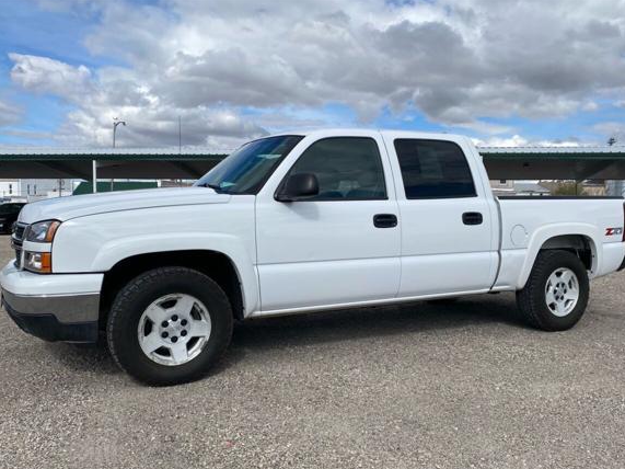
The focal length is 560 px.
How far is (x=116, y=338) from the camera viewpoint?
3.82 metres

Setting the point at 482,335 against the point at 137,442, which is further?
the point at 482,335

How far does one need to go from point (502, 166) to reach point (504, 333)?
25.5 m

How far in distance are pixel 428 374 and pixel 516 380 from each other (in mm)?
639

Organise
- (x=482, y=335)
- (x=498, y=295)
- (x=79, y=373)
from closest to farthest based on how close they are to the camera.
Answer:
(x=79, y=373) → (x=482, y=335) → (x=498, y=295)

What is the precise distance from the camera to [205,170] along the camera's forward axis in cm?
3094

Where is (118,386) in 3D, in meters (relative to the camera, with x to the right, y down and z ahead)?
(-1.39, 1.09, 4.06)

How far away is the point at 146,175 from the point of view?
116ft

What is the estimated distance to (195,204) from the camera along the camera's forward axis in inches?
160

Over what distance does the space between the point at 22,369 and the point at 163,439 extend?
1874 millimetres

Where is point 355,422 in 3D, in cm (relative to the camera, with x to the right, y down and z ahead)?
(26, 115, 345)

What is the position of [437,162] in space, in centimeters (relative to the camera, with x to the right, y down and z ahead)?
(114, -65, 515)

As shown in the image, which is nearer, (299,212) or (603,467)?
(603,467)

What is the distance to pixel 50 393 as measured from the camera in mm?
3916

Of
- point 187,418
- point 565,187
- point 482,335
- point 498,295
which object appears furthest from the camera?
point 565,187

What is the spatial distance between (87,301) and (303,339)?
2179 millimetres

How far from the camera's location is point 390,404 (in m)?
3.72

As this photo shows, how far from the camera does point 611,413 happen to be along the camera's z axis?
3.63 metres

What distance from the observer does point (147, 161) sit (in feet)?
95.9

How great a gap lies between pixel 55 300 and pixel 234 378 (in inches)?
54.4

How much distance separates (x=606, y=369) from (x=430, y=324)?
1812 millimetres

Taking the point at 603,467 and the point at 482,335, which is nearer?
the point at 603,467

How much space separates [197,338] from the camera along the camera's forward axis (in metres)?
4.14
